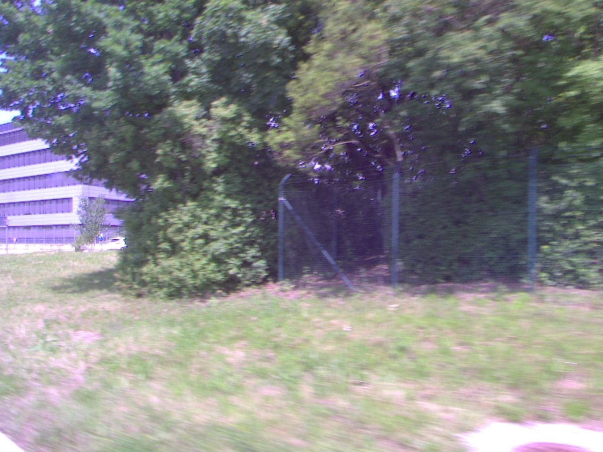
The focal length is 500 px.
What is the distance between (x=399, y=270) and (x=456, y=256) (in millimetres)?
1556

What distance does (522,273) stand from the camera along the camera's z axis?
969cm

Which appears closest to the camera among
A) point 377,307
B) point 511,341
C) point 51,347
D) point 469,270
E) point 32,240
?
point 511,341

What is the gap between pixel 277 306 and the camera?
910 cm

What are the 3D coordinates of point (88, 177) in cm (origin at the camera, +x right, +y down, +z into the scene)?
(-524, -115, 1339)

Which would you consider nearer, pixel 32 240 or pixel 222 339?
pixel 222 339

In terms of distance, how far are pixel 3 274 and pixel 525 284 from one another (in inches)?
630

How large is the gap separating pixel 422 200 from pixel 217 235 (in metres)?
4.52

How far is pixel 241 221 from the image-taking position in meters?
11.7

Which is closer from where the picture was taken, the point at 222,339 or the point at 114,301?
the point at 222,339

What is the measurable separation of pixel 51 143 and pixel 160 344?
9.40 metres

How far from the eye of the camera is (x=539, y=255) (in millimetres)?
9462

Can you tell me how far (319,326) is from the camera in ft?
25.4

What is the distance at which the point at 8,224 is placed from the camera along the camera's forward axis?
51.6 m

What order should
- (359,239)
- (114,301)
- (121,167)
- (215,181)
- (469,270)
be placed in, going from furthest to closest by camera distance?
(359,239) → (215,181) → (121,167) → (114,301) → (469,270)

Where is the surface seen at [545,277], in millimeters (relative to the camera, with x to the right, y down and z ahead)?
(4758, 956, 9234)

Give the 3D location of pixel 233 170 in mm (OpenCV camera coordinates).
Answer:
(-1485, -1201, 11695)

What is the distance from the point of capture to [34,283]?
14651mm

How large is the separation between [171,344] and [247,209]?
499cm

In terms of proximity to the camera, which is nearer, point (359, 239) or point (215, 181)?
point (215, 181)

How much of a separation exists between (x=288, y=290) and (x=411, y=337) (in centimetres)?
455

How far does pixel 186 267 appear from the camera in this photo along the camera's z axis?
36.1 feet

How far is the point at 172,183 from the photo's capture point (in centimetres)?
1108
